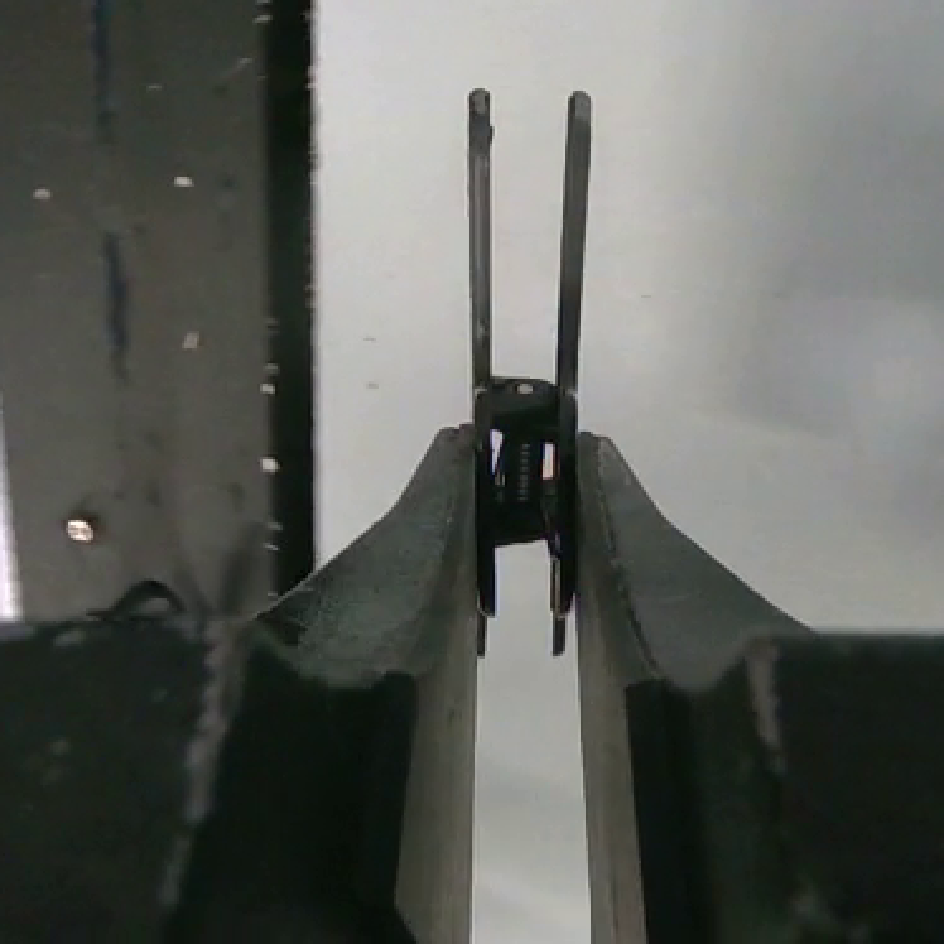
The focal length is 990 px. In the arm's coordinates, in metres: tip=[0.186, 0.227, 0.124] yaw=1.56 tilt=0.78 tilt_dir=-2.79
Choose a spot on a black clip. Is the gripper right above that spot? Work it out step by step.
Black clip: pixel (526, 425)
Going straight down, the gripper lands at: (533, 456)
Gap right in the image ~ 0.001 m
Gap up in the image ~ 0.006 m
Image right, in the arm's axes = (cos(yaw), sin(yaw)) = (cos(1.56), sin(1.56)) = (0.011, 1.000)
Image up, in the arm's axes = (-sin(yaw), cos(yaw)) = (-1.000, 0.011)
Move = gap right * image right + gap up * image up = 0.001 * (0.011, 1.000) + 0.006 * (-1.000, 0.011) = (-0.006, 0.001) m
New position = tip + move = (0.186, 0.227) + (-0.006, 0.001) = (0.180, 0.228) m
Distance to move = sqrt((-0.006)**2 + 0.001**2) = 0.006 m
Lined up (within 0.02 m)? 0.006 < 0.02, so yes
